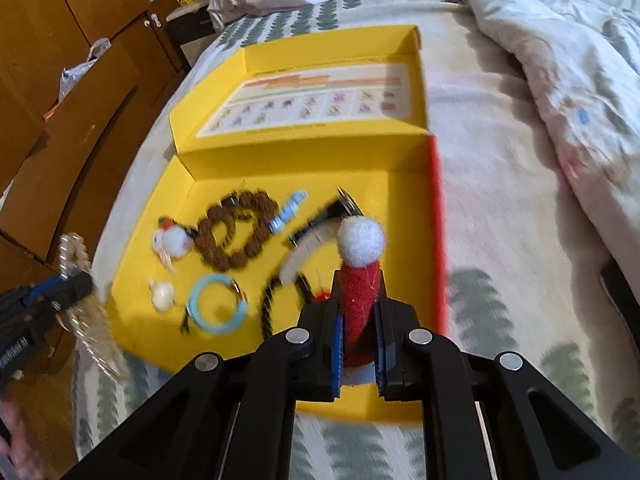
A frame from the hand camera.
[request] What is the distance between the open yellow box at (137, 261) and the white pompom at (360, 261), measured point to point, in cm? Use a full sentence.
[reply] The 3D distance between the open yellow box at (137, 261) and the white pompom at (360, 261) comes to 32.4 centimeters.
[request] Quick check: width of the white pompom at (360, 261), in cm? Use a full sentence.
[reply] For the white pompom at (360, 261), the width is 1.4 centimeters.
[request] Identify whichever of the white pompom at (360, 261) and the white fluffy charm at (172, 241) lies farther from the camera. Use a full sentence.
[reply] Comparing the white pompom at (360, 261) with the white fluffy charm at (172, 241), the object at greater depth is the white fluffy charm.
